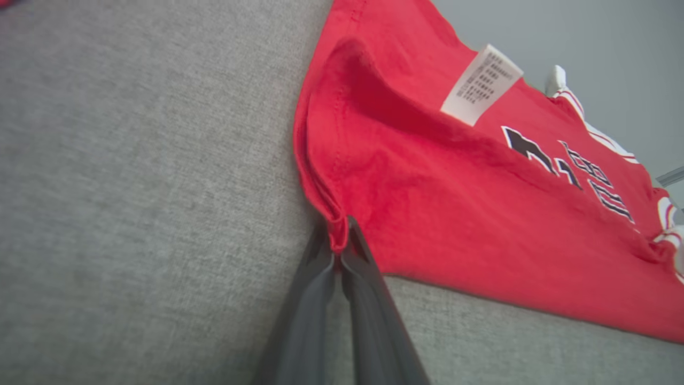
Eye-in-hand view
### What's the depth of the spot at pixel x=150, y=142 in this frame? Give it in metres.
0.086 metres

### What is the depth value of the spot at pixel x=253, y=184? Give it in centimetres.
9.3 centimetres

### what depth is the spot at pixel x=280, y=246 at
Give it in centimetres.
8.7 centimetres

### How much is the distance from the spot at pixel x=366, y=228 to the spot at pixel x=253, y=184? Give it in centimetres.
4.3 centimetres

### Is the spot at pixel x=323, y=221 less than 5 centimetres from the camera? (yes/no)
no

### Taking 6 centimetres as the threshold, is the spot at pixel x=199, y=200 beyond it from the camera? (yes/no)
yes

